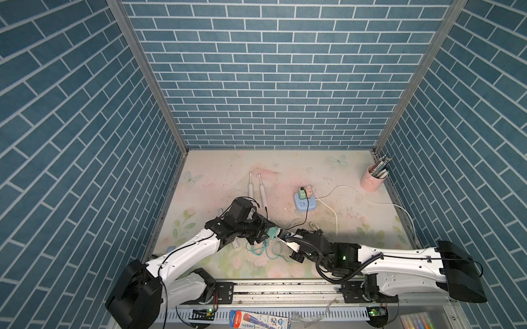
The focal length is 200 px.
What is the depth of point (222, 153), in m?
1.23
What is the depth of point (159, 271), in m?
0.43
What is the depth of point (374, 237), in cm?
89.6
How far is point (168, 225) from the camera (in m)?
0.93
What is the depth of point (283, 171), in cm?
113.5
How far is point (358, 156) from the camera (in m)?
1.22
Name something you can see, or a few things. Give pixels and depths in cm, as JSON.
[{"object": "pink plug adapter", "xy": [309, 188], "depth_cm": 96.1}, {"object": "green plug adapter", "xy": [302, 195], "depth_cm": 94.9}, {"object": "aluminium base rail", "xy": [302, 301], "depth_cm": 74.2}, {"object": "blue power strip cube", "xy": [301, 204], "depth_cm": 96.6}, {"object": "pink pen holder cup", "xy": [373, 176], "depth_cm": 100.2}]
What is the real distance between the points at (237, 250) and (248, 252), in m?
0.05
